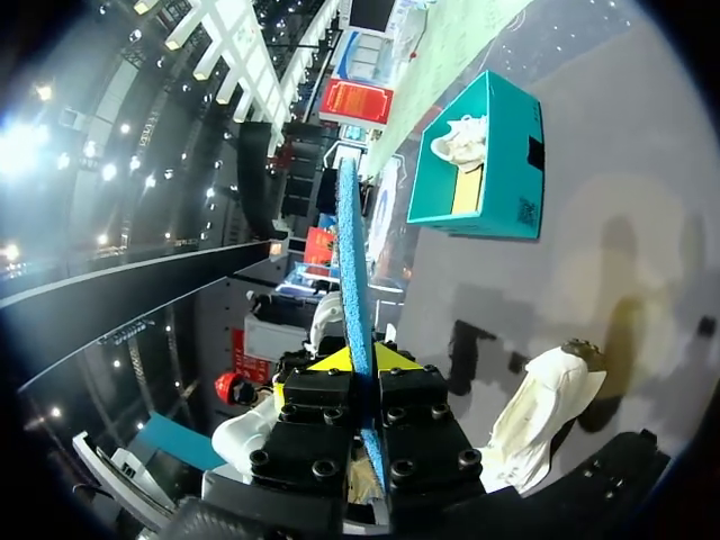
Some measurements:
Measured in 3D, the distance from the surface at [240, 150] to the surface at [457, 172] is 766 cm.
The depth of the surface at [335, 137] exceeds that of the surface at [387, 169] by 163 cm.
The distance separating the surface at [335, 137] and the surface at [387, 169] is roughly 284 cm.
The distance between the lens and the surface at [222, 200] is 643 cm.
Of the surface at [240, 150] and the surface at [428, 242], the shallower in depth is the surface at [428, 242].
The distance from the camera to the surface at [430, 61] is 328 cm.
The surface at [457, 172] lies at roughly 67 cm from the camera.
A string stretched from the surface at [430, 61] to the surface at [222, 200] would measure 686 cm.
